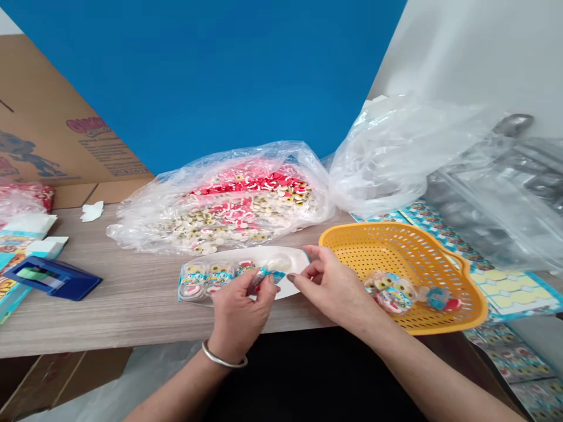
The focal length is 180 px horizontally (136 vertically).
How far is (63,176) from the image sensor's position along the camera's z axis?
0.543m

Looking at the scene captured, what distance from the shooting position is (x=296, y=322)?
35.0 centimetres

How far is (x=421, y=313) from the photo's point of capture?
0.347 meters

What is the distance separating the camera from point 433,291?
362 mm

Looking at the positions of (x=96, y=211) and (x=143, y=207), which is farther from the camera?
(x=96, y=211)

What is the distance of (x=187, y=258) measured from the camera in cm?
42.6

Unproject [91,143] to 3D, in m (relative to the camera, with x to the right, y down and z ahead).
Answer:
(-0.542, -0.255, 0.475)

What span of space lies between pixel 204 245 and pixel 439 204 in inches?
25.05

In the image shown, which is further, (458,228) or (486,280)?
(458,228)

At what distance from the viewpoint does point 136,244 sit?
404 mm

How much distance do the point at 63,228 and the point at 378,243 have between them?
881 mm

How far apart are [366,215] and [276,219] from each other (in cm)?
24.4

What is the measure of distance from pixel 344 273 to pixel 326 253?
0.130ft

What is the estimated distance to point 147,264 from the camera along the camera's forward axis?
1.368 ft

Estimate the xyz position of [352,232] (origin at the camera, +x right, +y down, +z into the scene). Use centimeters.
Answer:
(16.1, 6.4, 43.2)

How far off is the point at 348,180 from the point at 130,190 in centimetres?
68.9

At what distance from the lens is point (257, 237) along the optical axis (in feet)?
1.507

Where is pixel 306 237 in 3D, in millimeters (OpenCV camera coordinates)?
(64, 92, 478)

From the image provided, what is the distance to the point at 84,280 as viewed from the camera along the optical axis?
356mm

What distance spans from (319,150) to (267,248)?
1.186ft
